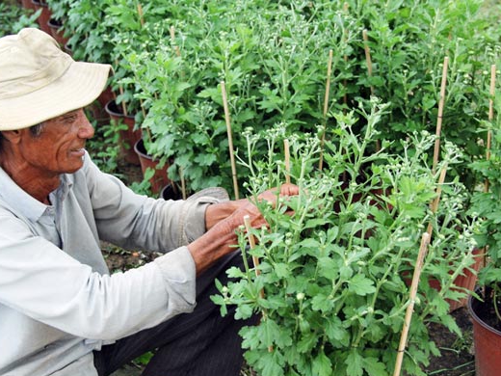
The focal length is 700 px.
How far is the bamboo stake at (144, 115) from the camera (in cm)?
469.5
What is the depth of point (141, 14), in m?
4.402
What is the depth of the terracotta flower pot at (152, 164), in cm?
496.1
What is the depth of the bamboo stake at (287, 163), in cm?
249.4
